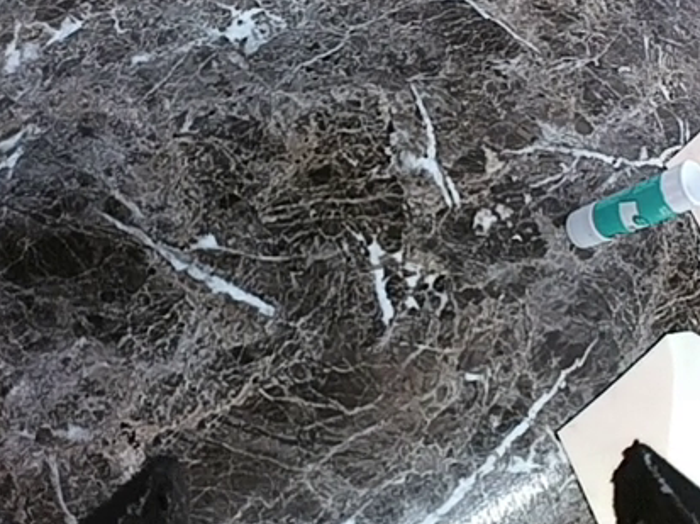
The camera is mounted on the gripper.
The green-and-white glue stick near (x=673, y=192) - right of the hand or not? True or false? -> true
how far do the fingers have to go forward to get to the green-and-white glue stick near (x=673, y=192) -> Around 17.3 cm forward.
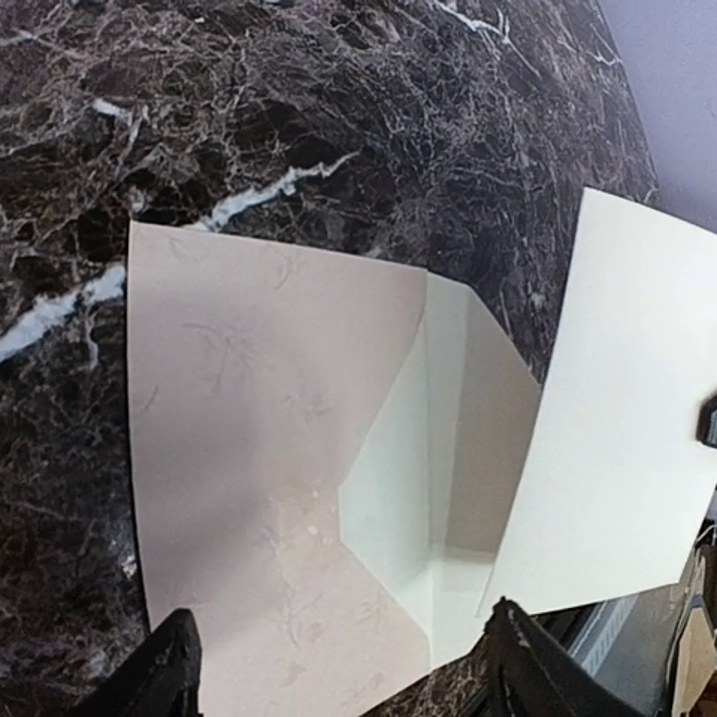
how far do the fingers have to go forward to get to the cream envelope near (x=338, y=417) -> Around 7.3 cm forward.
